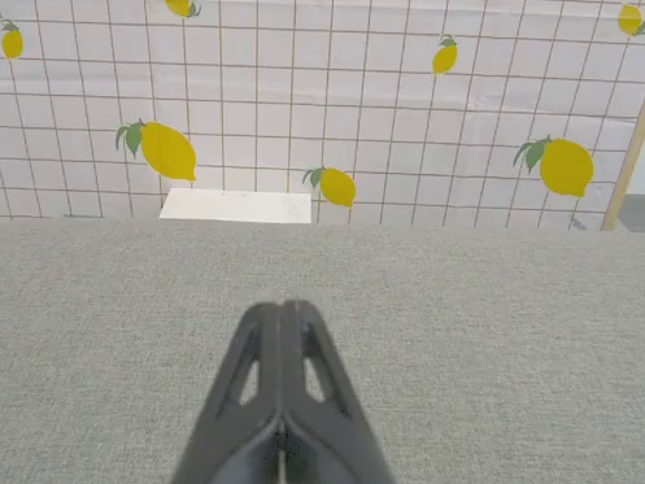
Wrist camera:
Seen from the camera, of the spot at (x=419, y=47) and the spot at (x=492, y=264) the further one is the spot at (x=419, y=47).
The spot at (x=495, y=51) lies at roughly 910 millimeters from the camera.
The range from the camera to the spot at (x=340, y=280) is 403 millimeters.
